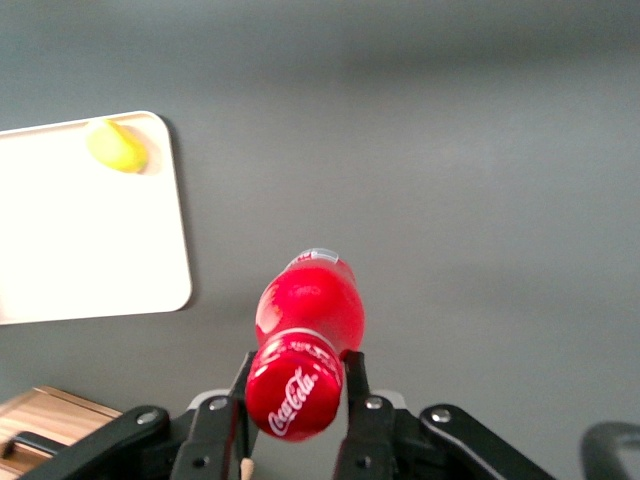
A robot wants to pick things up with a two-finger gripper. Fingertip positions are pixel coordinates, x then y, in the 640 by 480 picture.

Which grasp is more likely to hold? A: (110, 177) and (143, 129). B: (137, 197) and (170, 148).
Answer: A

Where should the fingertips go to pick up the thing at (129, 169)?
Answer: [[106, 174], [136, 122]]

